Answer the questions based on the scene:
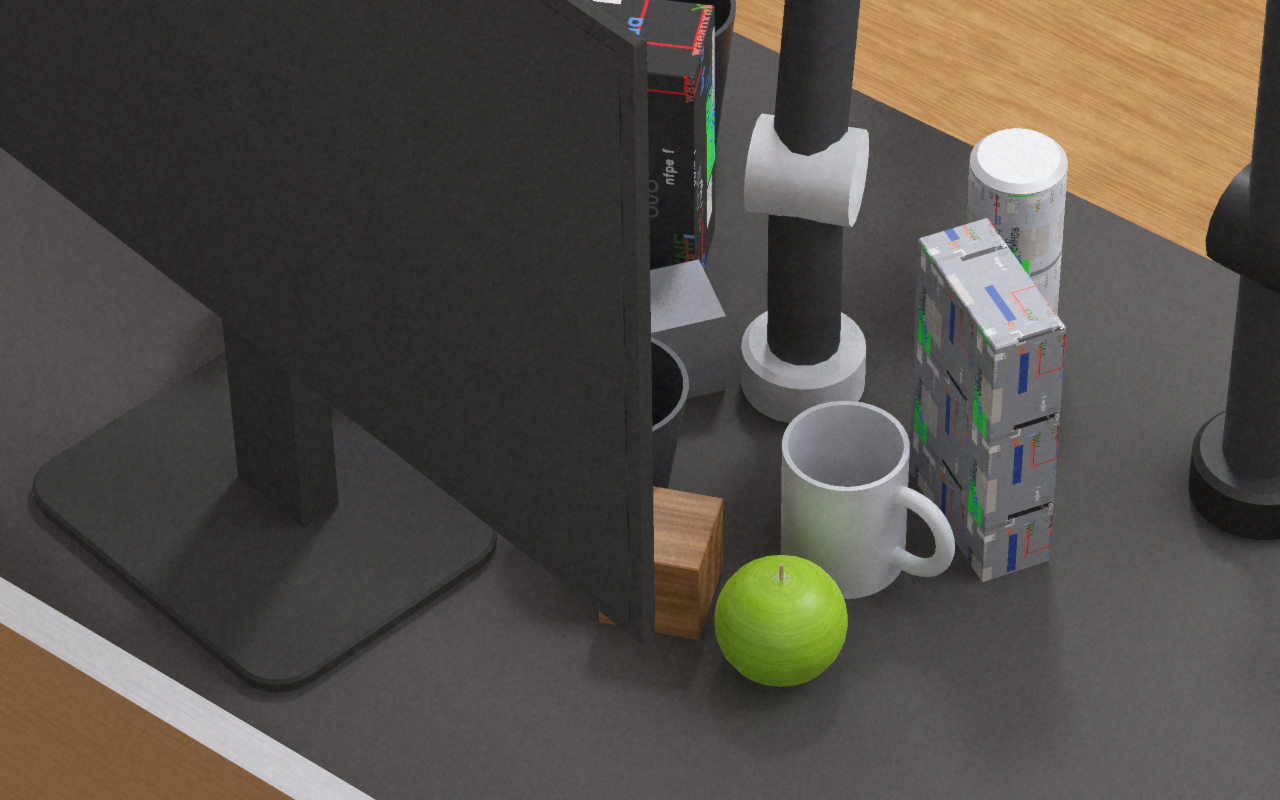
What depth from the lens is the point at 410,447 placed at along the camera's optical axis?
2.356m

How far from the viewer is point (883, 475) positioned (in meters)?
2.505

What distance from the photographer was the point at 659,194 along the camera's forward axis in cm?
260.4

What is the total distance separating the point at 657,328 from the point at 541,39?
1.685 feet

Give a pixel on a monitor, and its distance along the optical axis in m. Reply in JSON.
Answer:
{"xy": [365, 284], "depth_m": 2.305}

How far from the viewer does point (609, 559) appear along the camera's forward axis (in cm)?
225.8

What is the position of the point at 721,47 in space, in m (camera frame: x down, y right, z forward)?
(-0.202, 0.047, 2.681)

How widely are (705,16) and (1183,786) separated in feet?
1.666

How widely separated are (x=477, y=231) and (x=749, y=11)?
183.3 centimetres

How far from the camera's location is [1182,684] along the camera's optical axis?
2.446 meters

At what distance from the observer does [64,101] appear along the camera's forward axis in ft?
8.055

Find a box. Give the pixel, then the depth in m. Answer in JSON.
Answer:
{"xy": [986, 398], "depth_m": 2.412}

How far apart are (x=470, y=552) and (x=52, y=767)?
461 millimetres

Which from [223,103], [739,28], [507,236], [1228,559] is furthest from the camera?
[739,28]

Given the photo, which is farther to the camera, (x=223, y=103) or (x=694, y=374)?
(x=694, y=374)

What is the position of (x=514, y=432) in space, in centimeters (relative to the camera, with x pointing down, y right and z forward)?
(1.6, -6.1, 226.6)

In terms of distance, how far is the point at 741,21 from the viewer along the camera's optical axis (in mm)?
3993

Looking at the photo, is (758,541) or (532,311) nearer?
(532,311)

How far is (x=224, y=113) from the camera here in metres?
2.326
